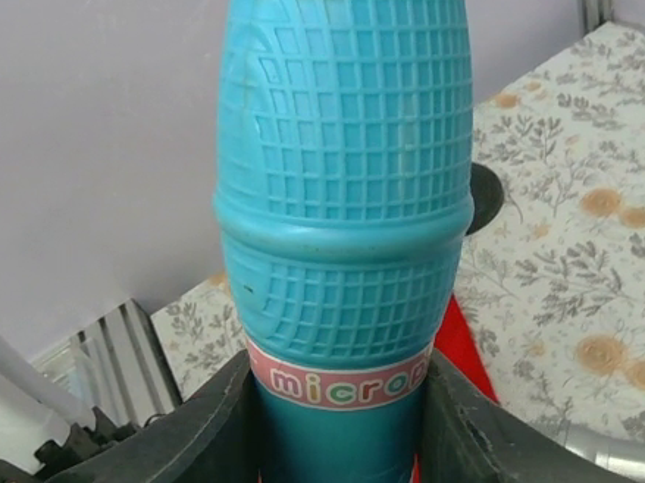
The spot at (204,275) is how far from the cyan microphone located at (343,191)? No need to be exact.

75 cm

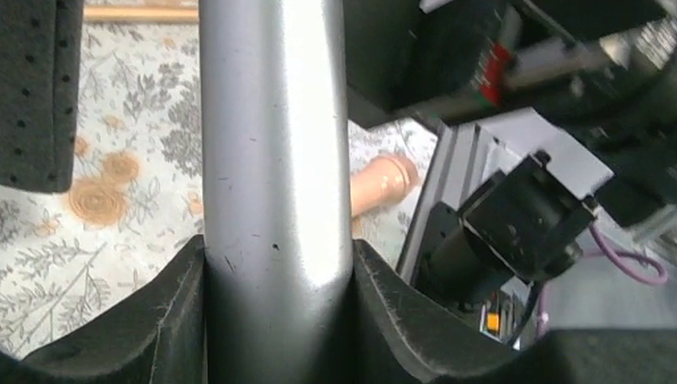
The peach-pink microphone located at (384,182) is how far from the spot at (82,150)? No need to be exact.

27 cm

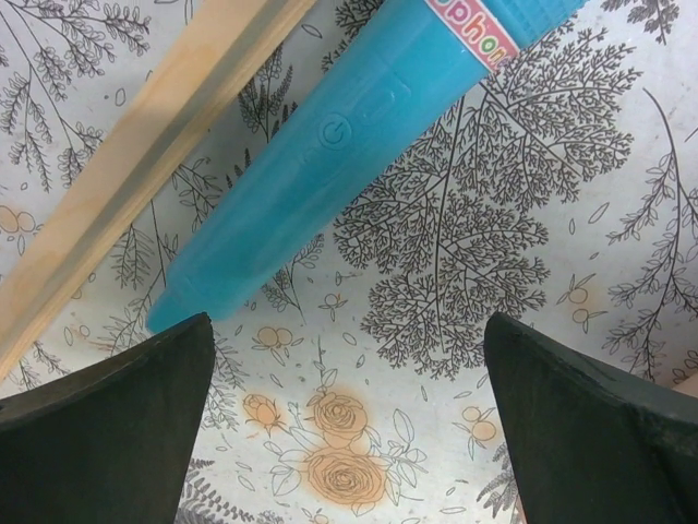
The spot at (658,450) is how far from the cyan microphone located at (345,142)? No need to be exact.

10 cm

